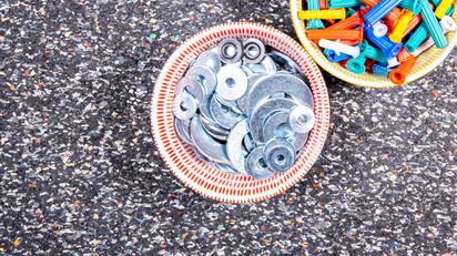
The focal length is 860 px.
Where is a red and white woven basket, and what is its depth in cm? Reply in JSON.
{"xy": [204, 171], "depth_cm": 50.5}
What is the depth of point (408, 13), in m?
0.488
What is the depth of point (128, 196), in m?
0.549
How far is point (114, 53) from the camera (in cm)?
54.2
